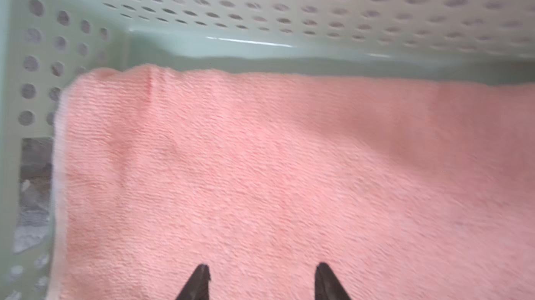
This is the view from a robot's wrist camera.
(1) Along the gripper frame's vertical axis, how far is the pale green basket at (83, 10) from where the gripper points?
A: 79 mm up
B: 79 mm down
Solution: A
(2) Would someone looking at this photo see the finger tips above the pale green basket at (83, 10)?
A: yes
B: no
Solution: B
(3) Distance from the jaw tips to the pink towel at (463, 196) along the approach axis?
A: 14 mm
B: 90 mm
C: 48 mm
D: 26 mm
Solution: C
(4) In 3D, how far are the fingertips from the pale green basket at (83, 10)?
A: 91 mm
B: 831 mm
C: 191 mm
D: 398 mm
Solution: C
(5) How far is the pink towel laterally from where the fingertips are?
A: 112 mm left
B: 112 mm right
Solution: B
